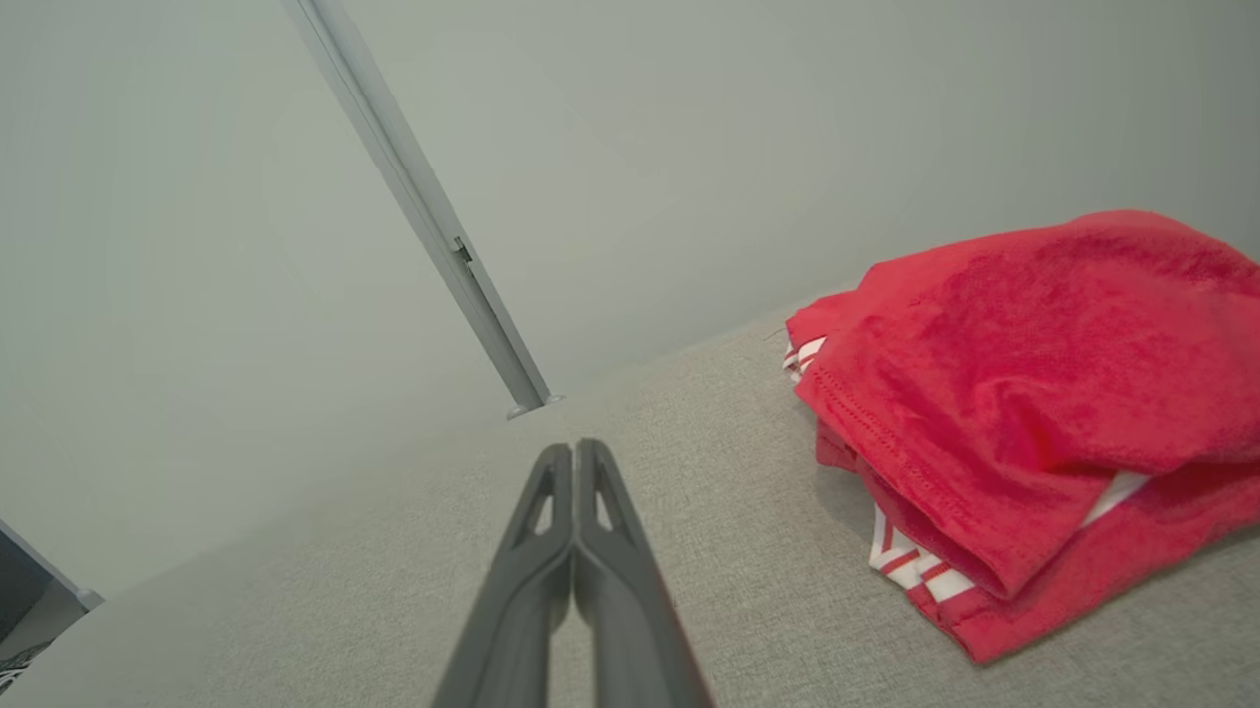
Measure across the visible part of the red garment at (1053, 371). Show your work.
Physical size ≈ 14.9 cm
Opposite edges: (984, 237), (1156, 572)
Size in pixels = √((1156 - 984)² + (572 - 237)²) = 377 px
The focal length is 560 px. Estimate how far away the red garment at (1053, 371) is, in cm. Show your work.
Distance = focal length · physical size / size in pixels = 560 · 14.9 / 377 = 22.1 cm
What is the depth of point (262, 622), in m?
0.41
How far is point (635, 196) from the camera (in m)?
0.72
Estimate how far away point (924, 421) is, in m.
0.23
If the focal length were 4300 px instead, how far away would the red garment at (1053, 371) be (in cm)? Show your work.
Distance = focal length · physical size / size in pixels = 4300 · 14.9 / 377 = 169.9 cm
